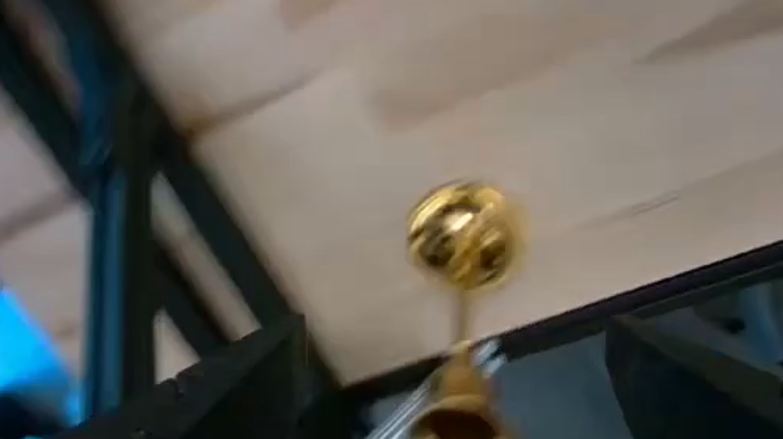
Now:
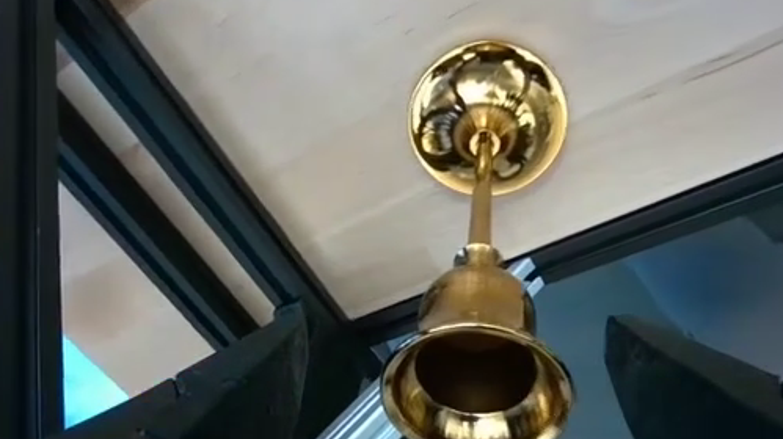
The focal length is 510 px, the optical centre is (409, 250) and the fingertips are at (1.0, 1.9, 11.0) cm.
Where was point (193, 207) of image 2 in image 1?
[228, 289]
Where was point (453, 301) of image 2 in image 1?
[448, 387]
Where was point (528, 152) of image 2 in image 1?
[497, 260]
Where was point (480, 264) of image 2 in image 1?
[464, 362]
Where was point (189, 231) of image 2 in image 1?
[220, 308]
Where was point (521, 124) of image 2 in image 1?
[493, 241]
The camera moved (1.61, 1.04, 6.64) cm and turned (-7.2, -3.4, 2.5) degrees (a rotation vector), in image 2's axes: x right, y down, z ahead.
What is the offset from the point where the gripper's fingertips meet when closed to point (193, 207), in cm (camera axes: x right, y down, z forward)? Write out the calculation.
Same point in image 1: (228, 289)
Lens distortion: small
With the camera's turn undone = (228, 289) rotated by (7.2, 3.4, -2.5) degrees = (262, 232)
Disparity in x = 262 − 193 = 69 px
Pixels from centre = 262 − 409 = -147 px
Depth = (focal length × move right − pixels from centre × move ahead) ÷ disparity = (510 × 1.61 − (-147) × 6.64) ÷ 69 = (821.1 − (-976.08)) ÷ 69 = 1797.18 ÷ 69 = 26.0 cm
Right of the camera = (x − centre x) × depth ÷ focal length = (193 − 409) × 26.0 ÷ 510 = -11.0 cm
Down from the camera = (y − centre y) × depth ÷ focal length = (207 − 250) × 26.0 ÷ 510 = -2.2 cm
Offset = (right, down, depth) − fingertips = (-11.0, -2.2, 26.0) − (1.0, 1.9, 11.0) = (-12.0, -4.1, 15.0) cm
Is that point where the fingertips would close? no
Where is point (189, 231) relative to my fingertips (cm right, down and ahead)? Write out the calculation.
Same point in image 1: (220, 308)
Lens distortion: small
With the camera's turn undone = (220, 308) rotated by (7.2, 3.4, -2.5) degrees = (256, 250)
Disparity in x = 256 − 189 = 67 px
Pixels from centre = 256 − 409 = -153 px
Depth = (focal length × move right − pixels from centre × move ahead) ÷ disparity = (510 × 1.61 − (-153) × 6.64) ÷ 67 = (821.1 − (-1015.92)) ÷ 67 = 1837.02 ÷ 67 = 27.4 cm
Right of the camera = (x − centre x) × depth ÷ focal length = (189 − 409) × 27.4 ÷ 510 = -11.8 cm
Down from the camera = (y − centre y) × depth ÷ focal length = (231 − 250) × 27.4 ÷ 510 = -1.0 cm
Offset = (right, down, depth) − fingertips = (-11.8, -1.0, 27.4) − (1.0, 1.9, 11.0) = (-12.8, -2.9, 16.4) cm
Is that point where the fingertips would close? no
